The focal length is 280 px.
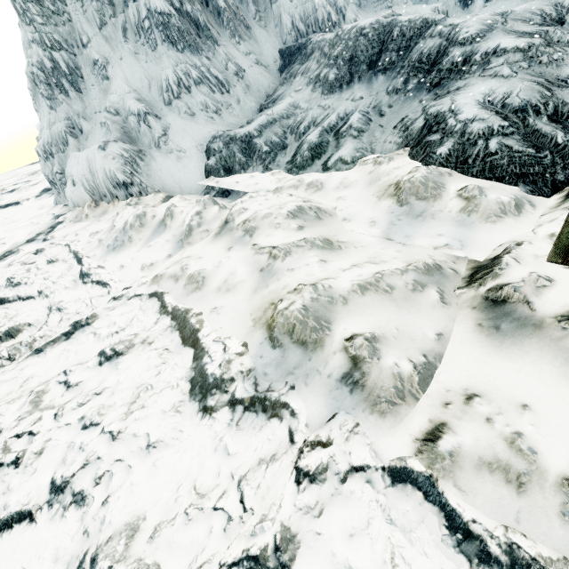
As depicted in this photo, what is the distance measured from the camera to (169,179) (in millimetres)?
12883

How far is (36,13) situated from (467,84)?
1871 centimetres

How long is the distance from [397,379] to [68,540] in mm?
4848

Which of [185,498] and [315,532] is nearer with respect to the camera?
[315,532]

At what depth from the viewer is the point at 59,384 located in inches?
222

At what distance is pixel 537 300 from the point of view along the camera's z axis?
14.2 ft

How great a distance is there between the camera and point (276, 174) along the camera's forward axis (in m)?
10.9

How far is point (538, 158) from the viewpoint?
6.77 metres

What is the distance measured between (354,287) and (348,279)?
0.24 meters

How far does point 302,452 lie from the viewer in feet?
12.6

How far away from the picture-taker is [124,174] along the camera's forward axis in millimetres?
12156

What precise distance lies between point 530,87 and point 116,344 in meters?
11.9

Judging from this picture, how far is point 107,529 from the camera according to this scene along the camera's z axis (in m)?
3.59

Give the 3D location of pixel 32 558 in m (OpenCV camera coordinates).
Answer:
(-3.20, 3.49, 3.62)

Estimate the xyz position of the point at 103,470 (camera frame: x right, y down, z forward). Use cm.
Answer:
(-265, 273, 417)

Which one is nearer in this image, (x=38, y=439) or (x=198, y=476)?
(x=198, y=476)

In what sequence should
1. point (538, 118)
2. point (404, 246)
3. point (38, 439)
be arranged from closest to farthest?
point (38, 439) < point (404, 246) < point (538, 118)

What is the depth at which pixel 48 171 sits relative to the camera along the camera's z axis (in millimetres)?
15242

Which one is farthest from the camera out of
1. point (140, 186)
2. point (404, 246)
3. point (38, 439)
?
point (140, 186)

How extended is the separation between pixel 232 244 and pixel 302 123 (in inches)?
282

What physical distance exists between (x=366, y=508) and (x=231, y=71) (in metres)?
18.3

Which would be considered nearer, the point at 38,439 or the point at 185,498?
the point at 185,498

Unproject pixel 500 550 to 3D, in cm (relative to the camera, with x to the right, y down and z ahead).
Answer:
(211, 259, 277)
